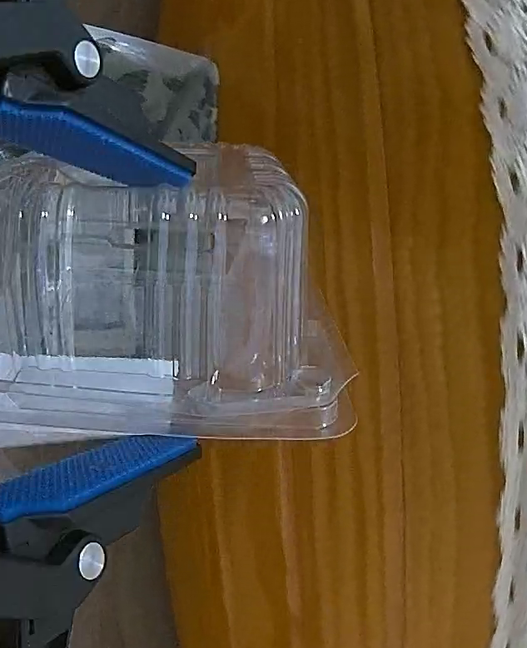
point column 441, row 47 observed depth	8.1 in
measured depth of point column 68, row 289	5.4 in
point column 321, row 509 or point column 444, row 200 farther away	point column 321, row 509
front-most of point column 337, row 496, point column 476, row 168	point column 476, row 168
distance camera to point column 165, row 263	5.5 in
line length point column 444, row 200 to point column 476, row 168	0.8 in
